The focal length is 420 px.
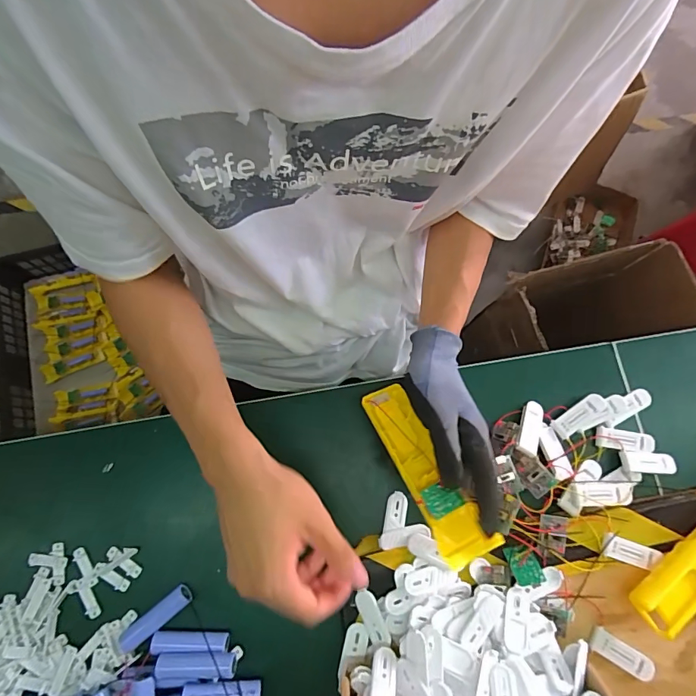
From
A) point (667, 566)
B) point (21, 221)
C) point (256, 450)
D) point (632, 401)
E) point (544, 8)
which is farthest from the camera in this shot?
point (21, 221)

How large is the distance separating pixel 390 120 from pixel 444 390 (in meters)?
0.216

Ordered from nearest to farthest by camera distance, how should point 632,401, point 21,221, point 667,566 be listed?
point 667,566, point 632,401, point 21,221

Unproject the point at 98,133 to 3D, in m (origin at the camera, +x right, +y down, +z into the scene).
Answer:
(-0.147, -0.126, 0.249)

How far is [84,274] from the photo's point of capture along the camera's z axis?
3.815 ft

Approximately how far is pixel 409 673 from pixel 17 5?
0.489m

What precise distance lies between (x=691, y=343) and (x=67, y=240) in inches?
26.11

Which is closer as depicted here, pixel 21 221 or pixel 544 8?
pixel 544 8

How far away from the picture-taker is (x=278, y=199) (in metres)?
0.340

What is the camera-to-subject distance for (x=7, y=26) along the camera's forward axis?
199 mm

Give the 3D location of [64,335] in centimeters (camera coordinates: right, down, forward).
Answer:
(-76.3, -3.4, 113.7)

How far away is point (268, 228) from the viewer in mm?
365

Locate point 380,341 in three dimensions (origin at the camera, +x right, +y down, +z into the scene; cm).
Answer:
(4.4, -0.9, 55.8)

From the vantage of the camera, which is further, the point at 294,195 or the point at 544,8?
the point at 294,195

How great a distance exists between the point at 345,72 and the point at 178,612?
442 millimetres

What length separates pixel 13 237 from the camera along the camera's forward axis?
1184 mm

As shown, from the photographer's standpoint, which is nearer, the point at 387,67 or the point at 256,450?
the point at 387,67

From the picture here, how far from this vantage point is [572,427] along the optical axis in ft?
1.422

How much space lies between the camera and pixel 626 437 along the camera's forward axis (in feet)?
1.433

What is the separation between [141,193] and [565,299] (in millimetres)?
963

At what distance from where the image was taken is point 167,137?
25.8 centimetres

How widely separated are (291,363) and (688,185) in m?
1.497

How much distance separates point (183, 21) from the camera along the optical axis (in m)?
0.202
